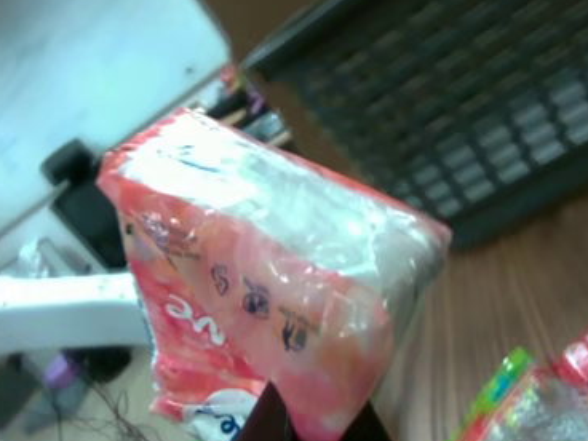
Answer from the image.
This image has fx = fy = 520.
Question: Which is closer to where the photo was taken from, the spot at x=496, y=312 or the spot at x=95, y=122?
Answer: spot at x=496, y=312

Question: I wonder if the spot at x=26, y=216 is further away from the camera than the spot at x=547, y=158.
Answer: Yes

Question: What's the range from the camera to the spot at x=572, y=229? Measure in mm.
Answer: 450

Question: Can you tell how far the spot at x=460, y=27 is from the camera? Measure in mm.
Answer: 424

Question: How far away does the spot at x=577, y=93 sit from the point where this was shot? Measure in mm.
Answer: 448

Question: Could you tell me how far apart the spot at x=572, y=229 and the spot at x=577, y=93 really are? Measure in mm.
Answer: 122

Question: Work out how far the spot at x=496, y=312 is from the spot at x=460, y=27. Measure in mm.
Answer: 241

